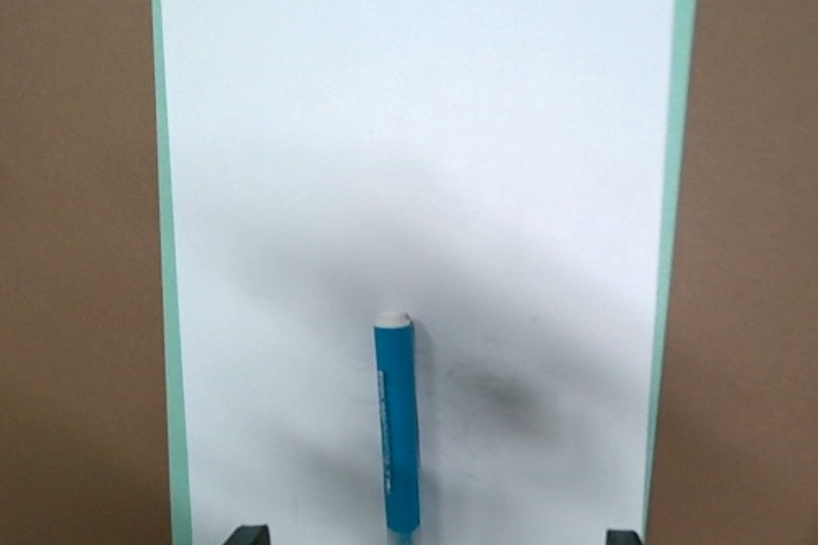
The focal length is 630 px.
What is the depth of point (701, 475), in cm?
28.9
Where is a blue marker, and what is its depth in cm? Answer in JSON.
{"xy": [392, 331], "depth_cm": 26.4}
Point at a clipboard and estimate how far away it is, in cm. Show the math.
Location: (439, 140)
Edges: (165, 294), (663, 317)
Span in pixels = sqrt((663 - 165)^2 + (317 - 294)^2) = 499 px
Actual span ≈ 22.1 cm
Distance from the camera = focal length * actual span / span in pixels = 630 * 22.1 / 499 = 27.9 cm
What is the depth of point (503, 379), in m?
0.281
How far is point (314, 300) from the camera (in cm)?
27.7
